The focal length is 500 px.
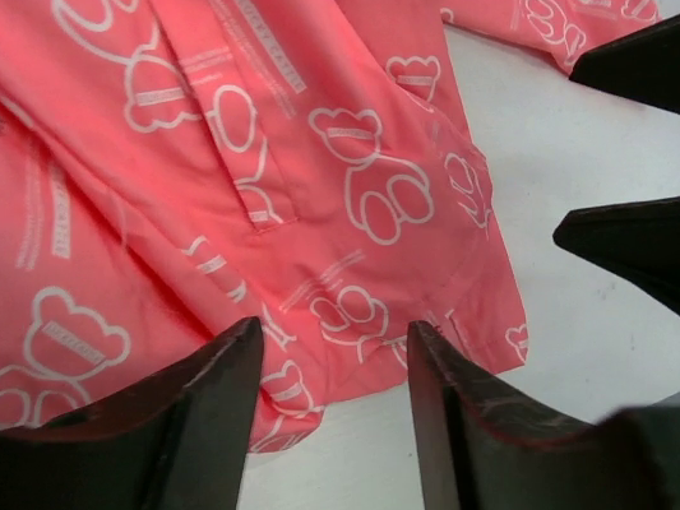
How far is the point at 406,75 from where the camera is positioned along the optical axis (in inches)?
10.22

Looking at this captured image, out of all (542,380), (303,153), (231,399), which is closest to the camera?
(231,399)

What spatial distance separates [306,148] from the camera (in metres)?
0.213

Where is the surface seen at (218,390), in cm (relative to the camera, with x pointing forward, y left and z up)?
(10.3, 2.5, -2.8)

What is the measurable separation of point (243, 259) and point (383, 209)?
68mm

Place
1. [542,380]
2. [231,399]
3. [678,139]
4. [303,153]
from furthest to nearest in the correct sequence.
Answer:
[678,139], [542,380], [303,153], [231,399]

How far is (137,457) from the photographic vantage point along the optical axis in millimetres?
65

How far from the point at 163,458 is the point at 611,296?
0.407 metres

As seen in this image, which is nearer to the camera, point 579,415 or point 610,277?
point 579,415

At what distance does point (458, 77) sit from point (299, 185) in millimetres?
173

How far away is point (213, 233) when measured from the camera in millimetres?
200

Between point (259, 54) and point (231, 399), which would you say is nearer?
point (231, 399)

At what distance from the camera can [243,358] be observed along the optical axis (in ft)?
0.414

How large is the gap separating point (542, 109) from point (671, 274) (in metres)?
0.247

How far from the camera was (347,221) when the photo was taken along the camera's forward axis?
0.227m

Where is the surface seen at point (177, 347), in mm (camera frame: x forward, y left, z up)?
(185, 60, -34)

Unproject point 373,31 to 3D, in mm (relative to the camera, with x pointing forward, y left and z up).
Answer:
(247, -16, 109)

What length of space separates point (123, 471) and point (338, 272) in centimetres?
17.0

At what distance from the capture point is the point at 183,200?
0.639 ft

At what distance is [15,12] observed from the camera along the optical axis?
6.45 inches

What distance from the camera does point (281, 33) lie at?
0.199m

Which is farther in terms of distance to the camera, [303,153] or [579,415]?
[579,415]

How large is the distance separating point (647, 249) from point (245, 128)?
0.488 ft
